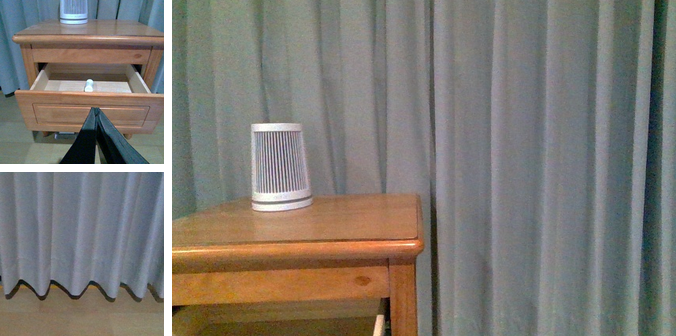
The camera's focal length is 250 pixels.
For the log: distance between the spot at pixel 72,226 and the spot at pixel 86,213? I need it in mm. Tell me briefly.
The distance is about 83 millimetres.

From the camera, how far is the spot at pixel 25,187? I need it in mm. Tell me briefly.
That's 798 millimetres.

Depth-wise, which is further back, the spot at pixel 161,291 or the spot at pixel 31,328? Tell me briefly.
The more distant is the spot at pixel 161,291.

